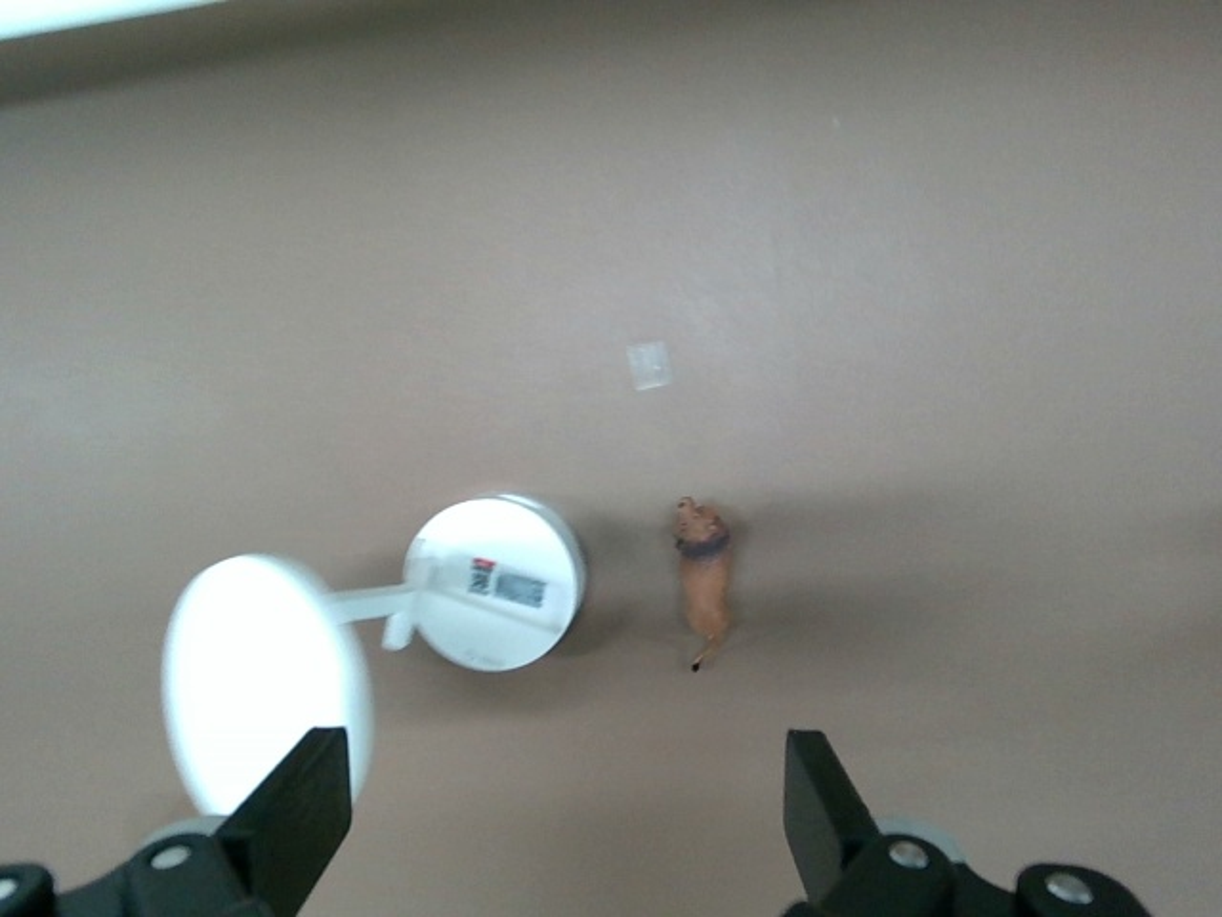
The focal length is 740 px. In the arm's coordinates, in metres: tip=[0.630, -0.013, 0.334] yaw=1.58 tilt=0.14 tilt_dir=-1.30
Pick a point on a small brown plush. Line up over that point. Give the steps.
Small brown plush: at (701, 535)
Spot straight below the gripper: (671, 495)
Error right in the image ~ 0.023 m
Error up in the image ~ -0.012 m
Image right, in the arm's axes = (cos(yaw), sin(yaw)) = (cos(1.58), sin(1.58)) = (-0.009, 1.000)
Image up, in the arm's axes = (-sin(yaw), cos(yaw)) = (-1.000, -0.009)
Move = error right * image right + error up * image up = 0.023 * (-0.009, 1.000) + (-0.012) * (-1.000, -0.009) = (0.012, 0.023) m
New position = tip + move = (0.630, -0.013) + (0.012, 0.023) = (0.642, 0.010) m
Distance to move = sqrt(0.012**2 + 0.023**2) = 0.026 m
Lined up to begin with (within 0.02 m)? 0.026 >= 0.02, so no
